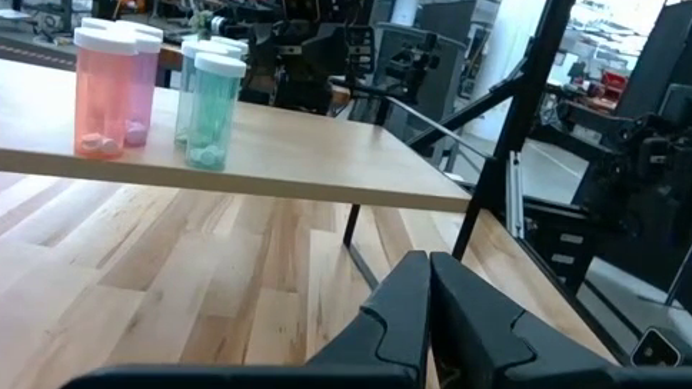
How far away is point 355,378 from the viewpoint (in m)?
0.03

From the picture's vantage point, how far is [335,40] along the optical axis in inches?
22.99

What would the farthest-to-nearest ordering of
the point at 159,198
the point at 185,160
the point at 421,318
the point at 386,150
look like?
the point at 159,198 > the point at 386,150 > the point at 185,160 > the point at 421,318

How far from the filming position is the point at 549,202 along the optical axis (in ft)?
2.70

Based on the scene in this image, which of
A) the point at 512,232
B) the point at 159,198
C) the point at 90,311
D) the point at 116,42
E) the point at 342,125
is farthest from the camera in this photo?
the point at 512,232

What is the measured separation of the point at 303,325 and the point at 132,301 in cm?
13.4

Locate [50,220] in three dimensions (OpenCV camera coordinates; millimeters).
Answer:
(-273, 25, 458)

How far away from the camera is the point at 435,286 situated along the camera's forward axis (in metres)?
0.09

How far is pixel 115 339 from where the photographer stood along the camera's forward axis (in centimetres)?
33.5

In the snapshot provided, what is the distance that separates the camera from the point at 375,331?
2.61 inches

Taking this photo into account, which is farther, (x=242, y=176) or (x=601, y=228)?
(x=601, y=228)

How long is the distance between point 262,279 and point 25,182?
283 mm

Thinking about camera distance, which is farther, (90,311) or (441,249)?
(441,249)

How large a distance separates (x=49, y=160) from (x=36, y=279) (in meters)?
0.18

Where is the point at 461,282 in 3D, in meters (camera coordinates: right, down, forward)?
(0.021, 0.016, 0.084)

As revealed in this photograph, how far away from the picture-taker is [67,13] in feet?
17.49

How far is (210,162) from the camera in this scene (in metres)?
0.27

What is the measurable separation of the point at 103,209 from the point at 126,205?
0.082 feet

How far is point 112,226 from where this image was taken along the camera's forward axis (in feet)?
1.55

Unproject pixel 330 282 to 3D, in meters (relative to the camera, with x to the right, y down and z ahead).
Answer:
(-0.014, 0.087, 0.461)

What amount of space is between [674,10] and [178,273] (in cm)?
253.7

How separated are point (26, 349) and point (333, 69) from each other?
1.391 ft

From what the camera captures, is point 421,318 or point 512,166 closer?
point 421,318
